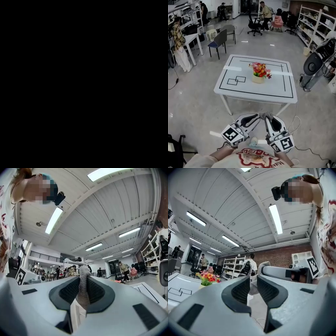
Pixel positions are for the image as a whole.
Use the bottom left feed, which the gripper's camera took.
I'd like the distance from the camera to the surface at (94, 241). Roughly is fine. 3.0 m
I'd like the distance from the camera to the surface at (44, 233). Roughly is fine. 2.1 m
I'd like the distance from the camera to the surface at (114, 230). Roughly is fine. 2.2 m
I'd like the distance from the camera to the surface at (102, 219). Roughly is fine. 1.8 m
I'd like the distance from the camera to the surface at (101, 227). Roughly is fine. 2.2 m
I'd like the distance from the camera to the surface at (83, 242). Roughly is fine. 3.3 m
